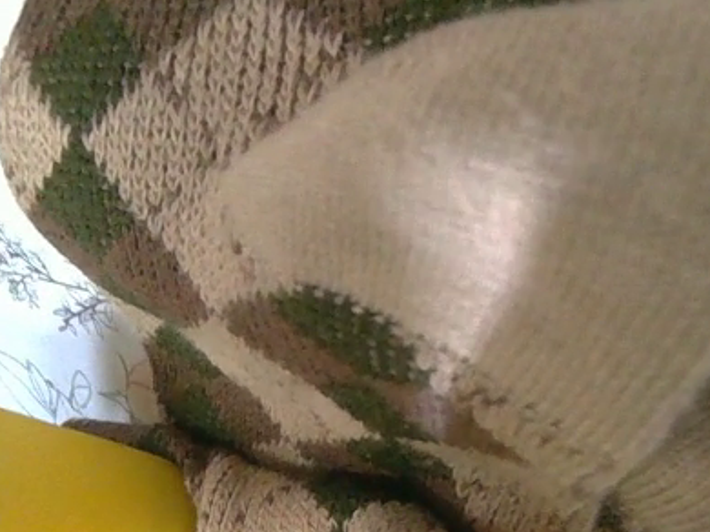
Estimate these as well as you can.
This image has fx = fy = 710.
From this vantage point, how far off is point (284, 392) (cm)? 8.8 cm.
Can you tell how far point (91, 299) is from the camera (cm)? 13.6 cm.
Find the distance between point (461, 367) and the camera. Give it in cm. 6.5 cm.
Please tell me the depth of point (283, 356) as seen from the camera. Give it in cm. 8.0 cm.
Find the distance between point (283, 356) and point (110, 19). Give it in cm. 4.0 cm.
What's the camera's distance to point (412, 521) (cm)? 8.0 cm.
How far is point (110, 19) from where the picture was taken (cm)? 7.8 cm.
